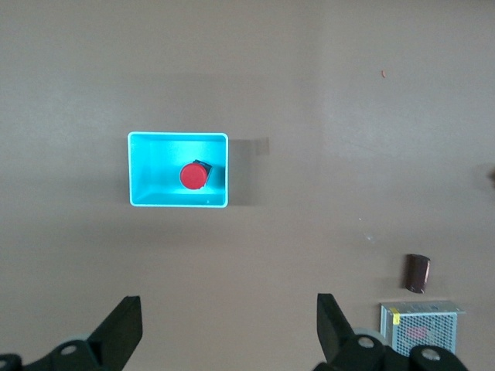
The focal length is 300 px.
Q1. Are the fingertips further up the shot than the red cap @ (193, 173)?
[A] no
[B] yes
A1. A

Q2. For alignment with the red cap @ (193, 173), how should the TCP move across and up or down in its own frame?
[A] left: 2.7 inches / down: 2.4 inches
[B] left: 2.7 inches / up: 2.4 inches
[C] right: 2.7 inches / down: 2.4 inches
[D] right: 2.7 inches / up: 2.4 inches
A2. B

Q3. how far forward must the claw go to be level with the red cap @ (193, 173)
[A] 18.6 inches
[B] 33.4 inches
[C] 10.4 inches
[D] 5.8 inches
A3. C

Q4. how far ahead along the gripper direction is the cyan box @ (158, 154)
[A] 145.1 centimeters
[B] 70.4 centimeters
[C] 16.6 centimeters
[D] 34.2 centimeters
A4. D

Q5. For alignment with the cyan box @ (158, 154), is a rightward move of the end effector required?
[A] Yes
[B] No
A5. B

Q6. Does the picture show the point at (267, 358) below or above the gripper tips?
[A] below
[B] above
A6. A

